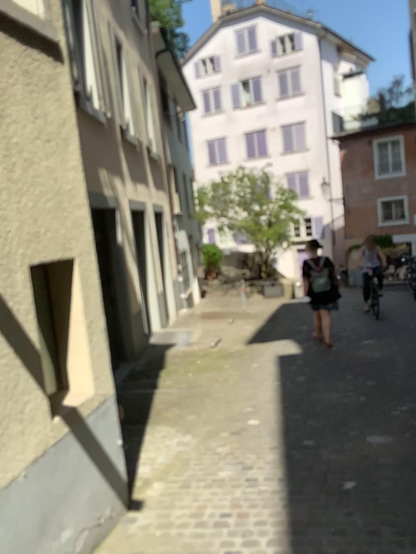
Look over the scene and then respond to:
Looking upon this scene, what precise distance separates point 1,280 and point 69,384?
884mm

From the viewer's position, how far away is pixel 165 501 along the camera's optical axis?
135 inches

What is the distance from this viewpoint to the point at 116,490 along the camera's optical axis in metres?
3.31

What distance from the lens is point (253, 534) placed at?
2.90 m

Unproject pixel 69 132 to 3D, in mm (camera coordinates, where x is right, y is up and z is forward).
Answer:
(-742, 774, 3116)

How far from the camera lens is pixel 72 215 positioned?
3.09 metres

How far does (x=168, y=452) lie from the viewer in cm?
431

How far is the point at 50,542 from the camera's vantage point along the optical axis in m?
2.56

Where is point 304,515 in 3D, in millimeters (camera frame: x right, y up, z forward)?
(522, -1286, 3041)

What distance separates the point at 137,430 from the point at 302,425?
154cm

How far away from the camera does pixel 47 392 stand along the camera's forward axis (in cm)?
271

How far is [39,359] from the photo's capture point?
8.66 ft

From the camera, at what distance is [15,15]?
265cm

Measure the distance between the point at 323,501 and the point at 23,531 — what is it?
1.65 meters

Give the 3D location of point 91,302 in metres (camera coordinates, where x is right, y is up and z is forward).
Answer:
(-0.66, -0.14, 3.27)

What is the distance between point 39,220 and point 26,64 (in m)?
0.74
